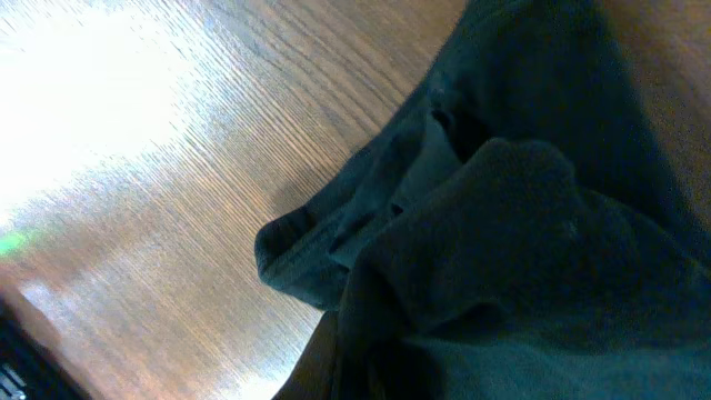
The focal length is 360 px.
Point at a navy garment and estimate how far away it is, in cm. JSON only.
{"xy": [497, 243], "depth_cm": 9.8}
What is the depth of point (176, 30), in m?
0.182
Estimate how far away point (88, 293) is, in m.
0.257
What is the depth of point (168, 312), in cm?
23.8
